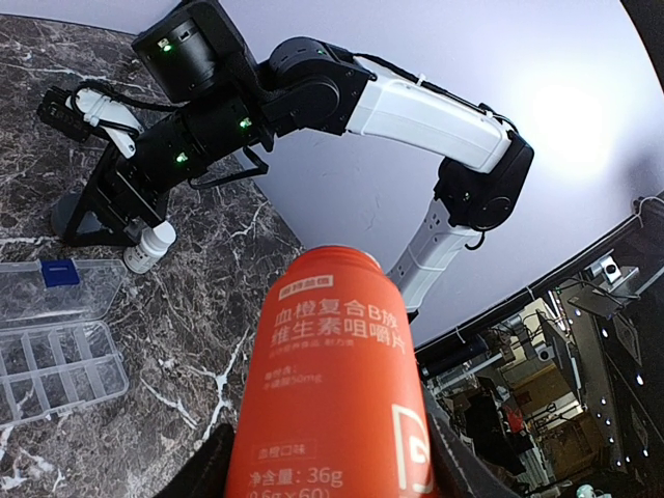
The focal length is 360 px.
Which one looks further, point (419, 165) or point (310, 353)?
point (419, 165)

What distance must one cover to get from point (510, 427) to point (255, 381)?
155.66 inches

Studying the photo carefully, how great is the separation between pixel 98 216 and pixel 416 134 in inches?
10.93

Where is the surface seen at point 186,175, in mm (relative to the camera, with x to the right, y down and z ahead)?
(-114, -62, 277)

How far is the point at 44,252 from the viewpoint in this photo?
0.25 metres

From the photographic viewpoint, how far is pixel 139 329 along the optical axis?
30.7cm

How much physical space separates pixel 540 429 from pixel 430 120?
13.958 ft

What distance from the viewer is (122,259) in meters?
0.33

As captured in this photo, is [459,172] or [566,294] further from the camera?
[566,294]

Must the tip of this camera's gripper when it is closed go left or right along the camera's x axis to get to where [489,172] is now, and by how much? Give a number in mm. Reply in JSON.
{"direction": "right", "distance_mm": 174}

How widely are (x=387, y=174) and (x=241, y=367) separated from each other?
0.51 m

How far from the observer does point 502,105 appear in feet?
2.07

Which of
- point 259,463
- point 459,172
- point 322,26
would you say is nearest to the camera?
point 259,463

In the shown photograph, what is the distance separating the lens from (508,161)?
0.33 metres

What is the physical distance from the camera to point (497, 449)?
2.75 m

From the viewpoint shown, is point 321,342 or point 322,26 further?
point 322,26

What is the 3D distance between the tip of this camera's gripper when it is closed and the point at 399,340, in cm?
3.5

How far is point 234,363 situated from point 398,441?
358 mm

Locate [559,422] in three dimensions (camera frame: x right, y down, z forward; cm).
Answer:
(265.7, 193.3, 306.5)

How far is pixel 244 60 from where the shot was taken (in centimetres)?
22.2

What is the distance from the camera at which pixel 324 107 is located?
24.3 centimetres

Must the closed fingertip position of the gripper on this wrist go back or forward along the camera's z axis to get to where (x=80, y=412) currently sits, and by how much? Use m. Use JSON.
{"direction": "forward", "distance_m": 0.119}

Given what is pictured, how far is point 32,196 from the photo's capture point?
26.1cm

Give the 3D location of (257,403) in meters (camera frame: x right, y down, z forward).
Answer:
(-0.015, 0.036, 0.077)

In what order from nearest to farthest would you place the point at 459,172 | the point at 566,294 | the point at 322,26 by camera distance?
the point at 459,172, the point at 322,26, the point at 566,294

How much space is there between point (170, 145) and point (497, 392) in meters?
4.16

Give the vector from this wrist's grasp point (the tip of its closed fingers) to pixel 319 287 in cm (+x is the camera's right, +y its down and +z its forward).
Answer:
(-0.4, -4.3, 1.2)
